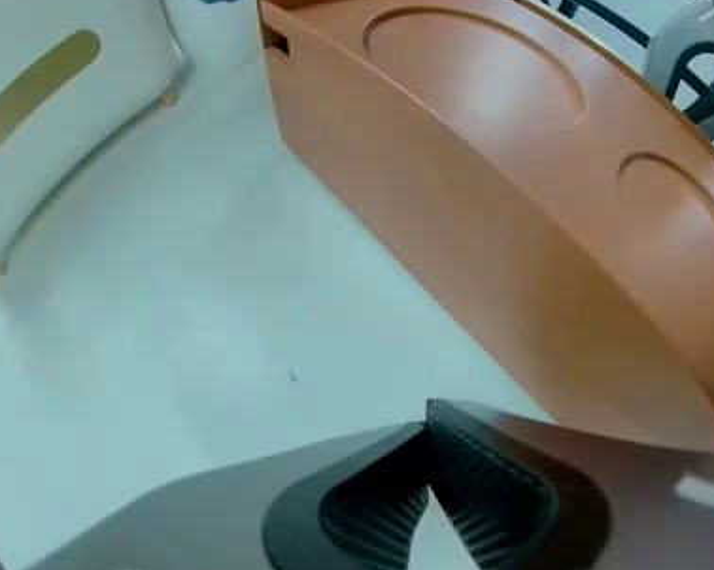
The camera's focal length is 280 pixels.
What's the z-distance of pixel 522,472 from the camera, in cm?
Roughly 5.7 centimeters from the viewpoint.
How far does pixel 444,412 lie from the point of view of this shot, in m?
That's 0.096 meters.
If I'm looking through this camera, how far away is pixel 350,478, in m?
I'd say 0.070 meters.
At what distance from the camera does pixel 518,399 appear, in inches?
It's about 5.3 inches away.
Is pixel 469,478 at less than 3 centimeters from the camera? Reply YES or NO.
NO.
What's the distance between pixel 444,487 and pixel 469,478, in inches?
Close to 0.9 inches.
